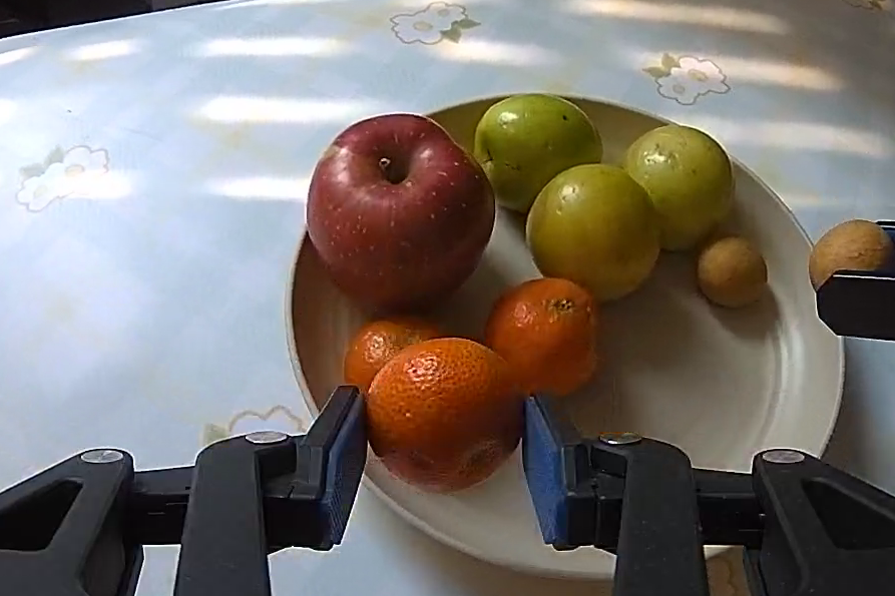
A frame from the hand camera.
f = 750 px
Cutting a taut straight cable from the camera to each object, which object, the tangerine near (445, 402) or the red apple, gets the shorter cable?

The tangerine.

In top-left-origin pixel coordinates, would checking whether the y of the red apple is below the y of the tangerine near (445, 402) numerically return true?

Yes.

